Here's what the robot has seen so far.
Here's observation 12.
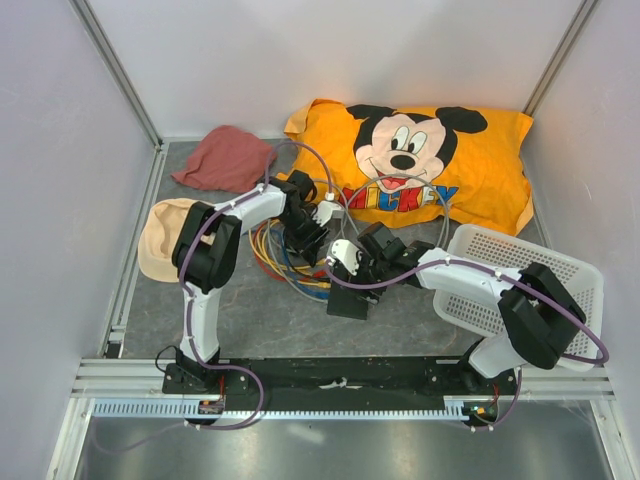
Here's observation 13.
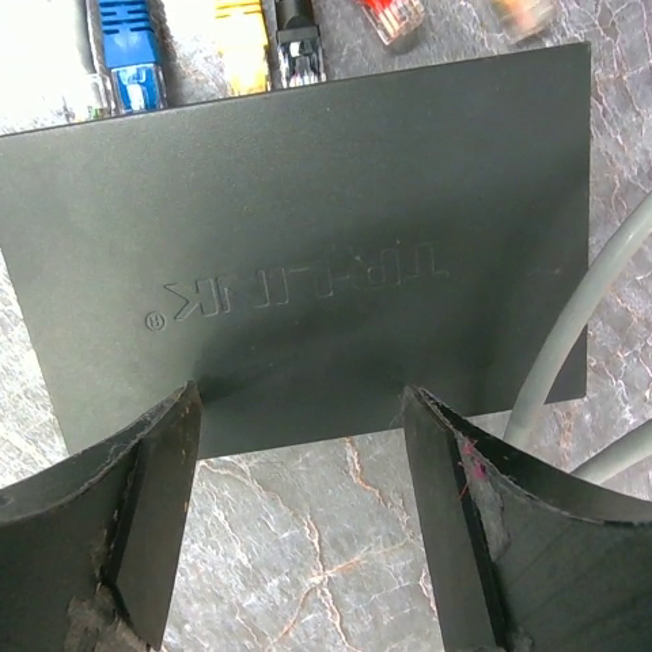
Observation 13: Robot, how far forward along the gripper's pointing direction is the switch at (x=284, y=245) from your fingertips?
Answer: 2.9 cm along the approach axis.
